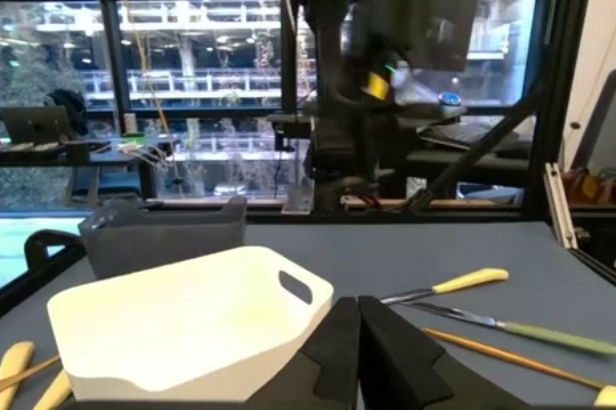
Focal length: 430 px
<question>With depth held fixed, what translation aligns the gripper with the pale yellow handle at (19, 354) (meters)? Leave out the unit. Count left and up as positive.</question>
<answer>[0.274, -0.171]</answer>
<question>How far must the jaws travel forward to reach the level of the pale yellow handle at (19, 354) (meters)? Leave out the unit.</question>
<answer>0.225</answer>
